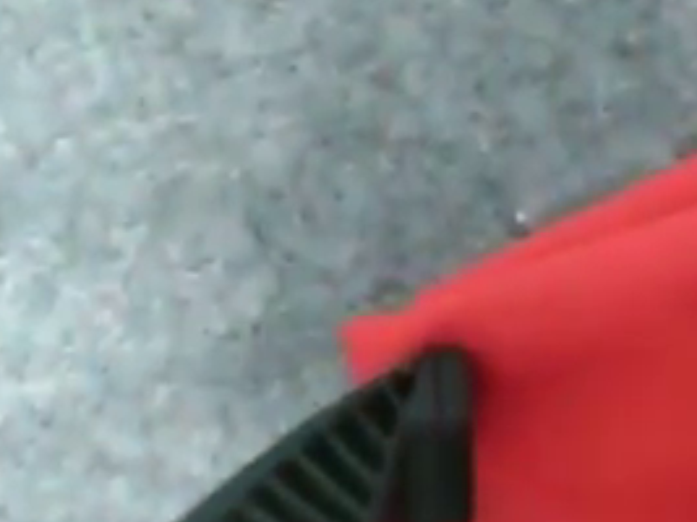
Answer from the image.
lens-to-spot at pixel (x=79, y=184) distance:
0.13 metres.
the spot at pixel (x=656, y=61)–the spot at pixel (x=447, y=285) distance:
0.03 metres.
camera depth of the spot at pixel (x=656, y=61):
0.12 metres.
